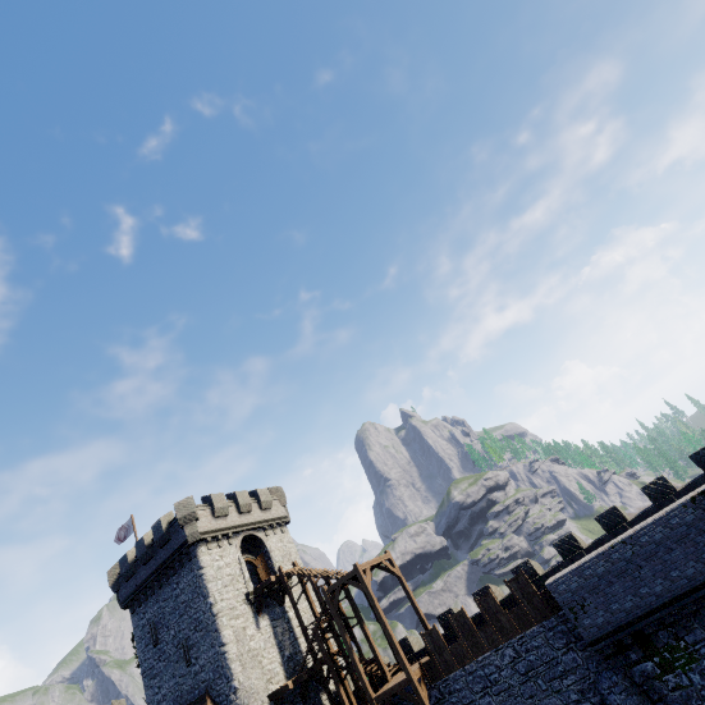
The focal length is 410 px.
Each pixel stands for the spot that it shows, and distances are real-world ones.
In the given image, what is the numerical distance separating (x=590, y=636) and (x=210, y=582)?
23.1 m

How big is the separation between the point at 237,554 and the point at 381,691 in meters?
14.0

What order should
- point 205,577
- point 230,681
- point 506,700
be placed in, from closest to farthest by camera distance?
point 506,700, point 230,681, point 205,577

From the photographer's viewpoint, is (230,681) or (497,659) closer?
(497,659)

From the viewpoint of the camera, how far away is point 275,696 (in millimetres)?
25967

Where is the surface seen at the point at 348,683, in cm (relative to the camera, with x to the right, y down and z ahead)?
(-45, 2312, 2981)

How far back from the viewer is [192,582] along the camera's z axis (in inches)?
1170

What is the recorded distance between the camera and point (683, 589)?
18119 mm

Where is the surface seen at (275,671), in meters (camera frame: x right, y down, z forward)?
(-5.32, 21.30, 28.31)

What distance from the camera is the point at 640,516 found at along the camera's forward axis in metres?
22.6

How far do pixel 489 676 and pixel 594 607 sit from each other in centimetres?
670

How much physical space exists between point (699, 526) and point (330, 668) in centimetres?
2140

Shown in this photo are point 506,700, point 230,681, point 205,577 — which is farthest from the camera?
point 205,577

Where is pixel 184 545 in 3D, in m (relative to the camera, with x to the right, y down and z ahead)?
(-12.54, 14.16, 30.38)

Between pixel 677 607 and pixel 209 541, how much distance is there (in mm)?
27648

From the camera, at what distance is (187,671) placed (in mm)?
28442

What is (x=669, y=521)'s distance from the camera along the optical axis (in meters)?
18.7

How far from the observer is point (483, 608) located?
22.5 meters

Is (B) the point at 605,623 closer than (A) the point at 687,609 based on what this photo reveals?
No

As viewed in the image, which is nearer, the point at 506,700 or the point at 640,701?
the point at 640,701

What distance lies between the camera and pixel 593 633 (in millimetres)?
19542

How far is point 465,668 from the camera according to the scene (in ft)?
73.9

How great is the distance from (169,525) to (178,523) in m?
1.19
